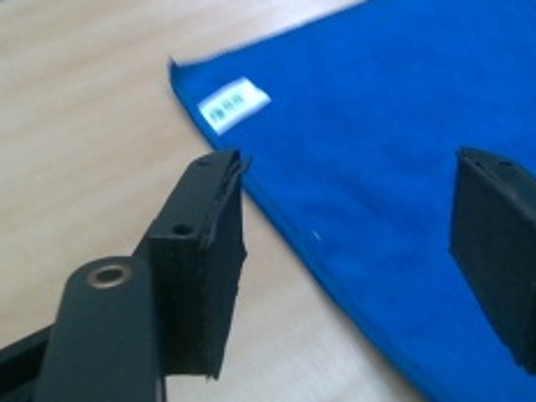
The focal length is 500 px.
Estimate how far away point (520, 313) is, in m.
0.075
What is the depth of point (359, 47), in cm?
29.6
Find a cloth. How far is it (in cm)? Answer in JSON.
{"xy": [520, 58], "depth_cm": 28.5}
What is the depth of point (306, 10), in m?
0.324
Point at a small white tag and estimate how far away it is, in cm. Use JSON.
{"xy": [239, 98], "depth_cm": 27.0}
